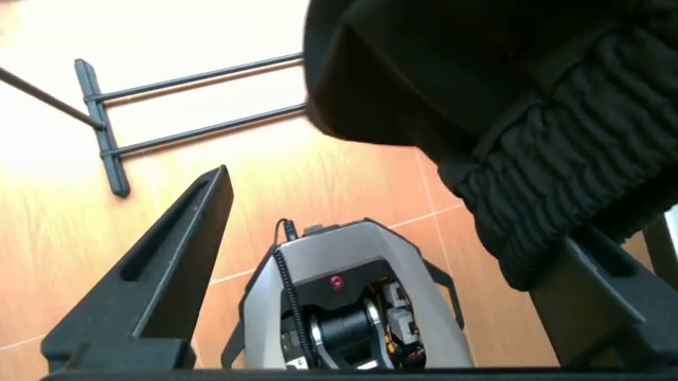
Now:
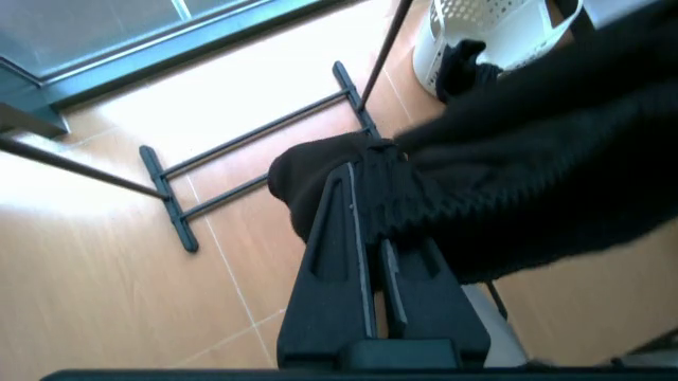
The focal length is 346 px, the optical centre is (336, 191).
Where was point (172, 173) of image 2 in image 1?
[112, 98]
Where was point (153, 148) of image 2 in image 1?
[91, 65]
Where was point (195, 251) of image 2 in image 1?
[125, 196]
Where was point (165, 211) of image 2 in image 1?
[96, 142]
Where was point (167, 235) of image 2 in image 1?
[94, 172]
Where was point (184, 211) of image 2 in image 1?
[120, 146]
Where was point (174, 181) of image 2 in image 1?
[113, 109]
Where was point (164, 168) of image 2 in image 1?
[103, 92]
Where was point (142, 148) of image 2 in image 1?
[78, 62]
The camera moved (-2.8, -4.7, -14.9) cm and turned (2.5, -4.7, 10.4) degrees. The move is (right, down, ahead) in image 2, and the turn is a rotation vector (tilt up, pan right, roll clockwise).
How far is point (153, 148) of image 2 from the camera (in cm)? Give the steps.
Same point in image 1: (91, 65)
Lens distortion: small
Without the rotation = (91, 65) rotated by (-2.5, 4.7, -10.4) degrees = (118, 129)
Parallax in x = 118 - 153 = -35 px
Pixels from centre = 118 - 336 = -218 px
Depth = (focal length * move right - pixels from centre * move ahead) / parallax = (346 * (-2.8) - (-218) * (-14.9)) / (-35) = (-968.8 - 3248.2) / (-35) = -4217 / (-35) = 120.5 cm
